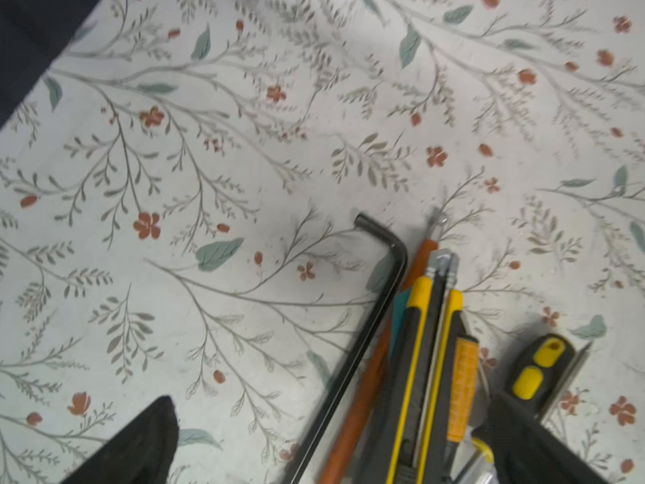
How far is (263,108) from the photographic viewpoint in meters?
0.236

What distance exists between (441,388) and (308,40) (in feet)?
0.814

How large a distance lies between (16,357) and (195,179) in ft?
0.476

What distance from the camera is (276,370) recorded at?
0.661 feet

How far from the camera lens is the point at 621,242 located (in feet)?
0.735

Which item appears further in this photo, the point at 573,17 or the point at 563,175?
the point at 573,17

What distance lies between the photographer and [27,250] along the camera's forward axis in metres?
0.211

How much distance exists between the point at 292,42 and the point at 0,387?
0.945ft

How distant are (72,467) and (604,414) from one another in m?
0.325

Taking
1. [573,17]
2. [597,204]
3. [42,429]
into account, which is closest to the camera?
[42,429]

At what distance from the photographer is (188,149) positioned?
0.747 ft

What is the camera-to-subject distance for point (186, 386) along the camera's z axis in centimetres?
19.8

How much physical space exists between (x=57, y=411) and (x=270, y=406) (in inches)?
4.88

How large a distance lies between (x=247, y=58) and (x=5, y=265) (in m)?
0.209

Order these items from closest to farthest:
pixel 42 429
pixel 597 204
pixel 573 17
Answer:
1. pixel 42 429
2. pixel 597 204
3. pixel 573 17

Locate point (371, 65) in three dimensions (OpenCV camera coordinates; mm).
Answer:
(39, -131, 246)

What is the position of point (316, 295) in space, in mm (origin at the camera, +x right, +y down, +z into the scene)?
(-4, 33, 211)

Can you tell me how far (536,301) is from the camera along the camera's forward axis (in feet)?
0.704

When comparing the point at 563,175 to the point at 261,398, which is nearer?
the point at 261,398

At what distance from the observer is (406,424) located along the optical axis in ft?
0.542

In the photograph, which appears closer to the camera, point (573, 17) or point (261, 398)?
point (261, 398)

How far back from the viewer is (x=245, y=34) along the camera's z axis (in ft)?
0.814

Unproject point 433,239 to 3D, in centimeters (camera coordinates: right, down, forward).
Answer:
(7.5, -0.2, 21.1)
